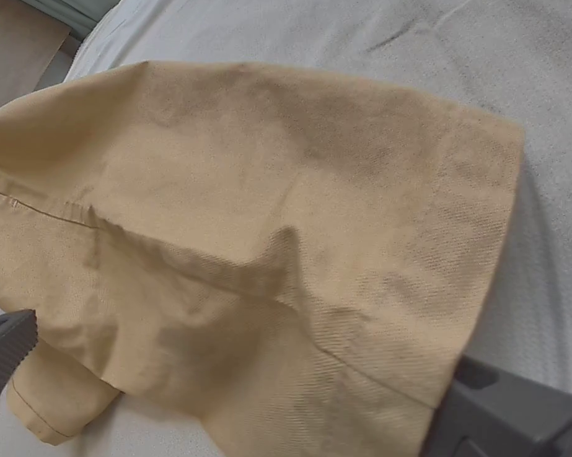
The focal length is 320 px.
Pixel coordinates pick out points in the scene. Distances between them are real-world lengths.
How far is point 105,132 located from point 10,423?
361mm

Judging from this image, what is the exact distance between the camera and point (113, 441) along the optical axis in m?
0.181

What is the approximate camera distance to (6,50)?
742mm

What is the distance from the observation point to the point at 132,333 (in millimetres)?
161

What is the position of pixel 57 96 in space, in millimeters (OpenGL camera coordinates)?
(-157, 89, -172)

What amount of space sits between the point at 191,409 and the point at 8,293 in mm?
124

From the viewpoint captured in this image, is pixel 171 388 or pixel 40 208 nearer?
pixel 171 388

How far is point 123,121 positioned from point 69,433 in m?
0.222

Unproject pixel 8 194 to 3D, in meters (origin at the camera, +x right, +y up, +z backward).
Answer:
(-0.186, 0.014, -0.164)

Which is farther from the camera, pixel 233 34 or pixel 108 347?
pixel 233 34

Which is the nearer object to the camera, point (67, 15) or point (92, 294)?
point (92, 294)

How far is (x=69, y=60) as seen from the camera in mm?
985

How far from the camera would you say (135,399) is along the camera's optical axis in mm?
185

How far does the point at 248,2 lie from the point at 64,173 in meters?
0.242

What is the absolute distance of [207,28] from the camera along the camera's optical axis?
0.305 meters

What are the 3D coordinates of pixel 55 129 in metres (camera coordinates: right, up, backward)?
(-0.162, 0.066, -0.181)

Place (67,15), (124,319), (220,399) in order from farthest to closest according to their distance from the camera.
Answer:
(67,15), (124,319), (220,399)

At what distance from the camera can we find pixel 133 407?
0.601ft

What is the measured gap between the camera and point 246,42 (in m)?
0.246

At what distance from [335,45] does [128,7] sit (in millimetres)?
915

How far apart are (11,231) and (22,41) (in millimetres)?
1235

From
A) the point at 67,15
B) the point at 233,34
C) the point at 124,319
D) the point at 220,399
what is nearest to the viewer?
the point at 220,399

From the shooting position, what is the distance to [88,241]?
186 millimetres
